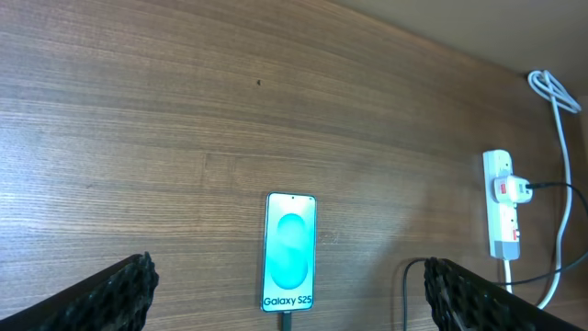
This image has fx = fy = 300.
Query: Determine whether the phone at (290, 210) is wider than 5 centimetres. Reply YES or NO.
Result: YES
